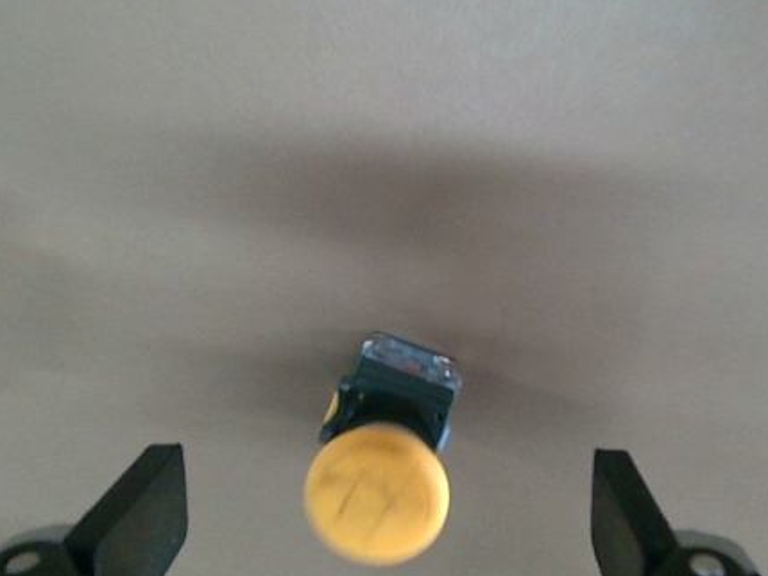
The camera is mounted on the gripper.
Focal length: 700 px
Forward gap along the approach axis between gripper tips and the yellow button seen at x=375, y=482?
0.015 m
